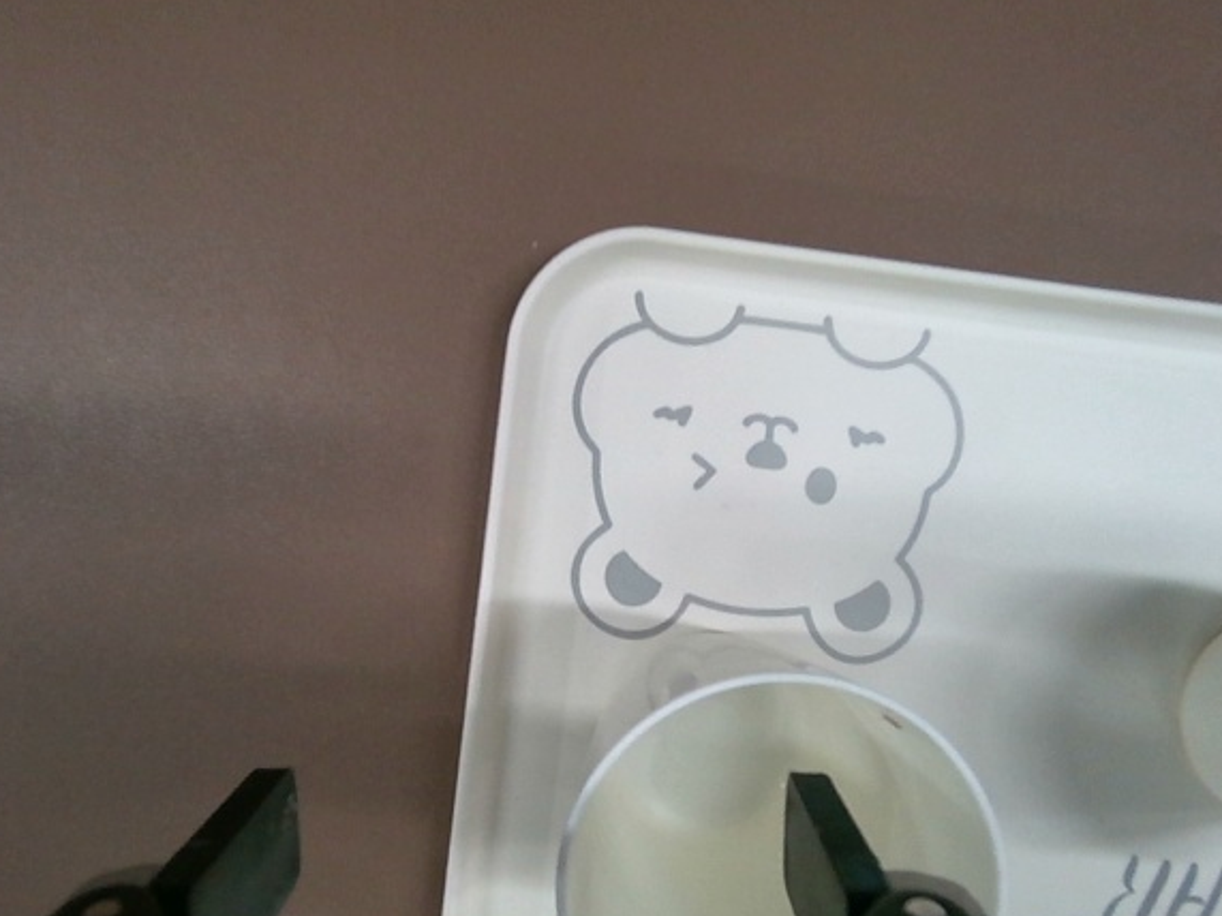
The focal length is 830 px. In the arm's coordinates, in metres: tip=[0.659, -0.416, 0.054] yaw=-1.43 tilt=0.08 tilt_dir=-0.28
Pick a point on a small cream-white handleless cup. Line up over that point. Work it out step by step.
Small cream-white handleless cup: pixel (673, 840)
Going straight down, the gripper lands at: (548, 736)
Error right in the image: about 0.031 m
Error up in the image: about -0.025 m
Image right, in the arm's axes = (cos(yaw), sin(yaw)) = (cos(-1.43), sin(-1.43)) = (0.140, -0.990)
Image up, in the arm's axes = (-sin(yaw), cos(yaw)) = (0.990, 0.140)
Move = error right * image right + error up * image up = 0.031 * (0.140, -0.990) + (-0.025) * (0.990, 0.140) = (-0.020, -0.034) m
Goal = tip + move = (0.659, -0.416) + (-0.020, -0.034) = (0.639, -0.450) m
Length of the move = sqrt((-0.020)^2 + (-0.034)^2) = 0.039 m
Already lined up (within 0.02 m)? 0.039 >= 0.02, so no
